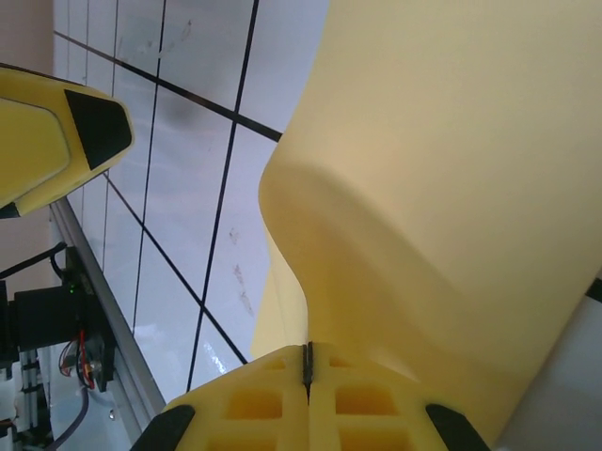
point [338, 96]-to-point [161, 349] depth gap - 14 cm
more distant: point [23, 284] or point [172, 247] - point [23, 284]
Euclidean distance point [161, 349] to point [172, 247] - 8 cm
point [320, 147] depth value - 12 cm
distance camera to point [170, 324] - 24 cm
range to point [274, 62] - 14 cm
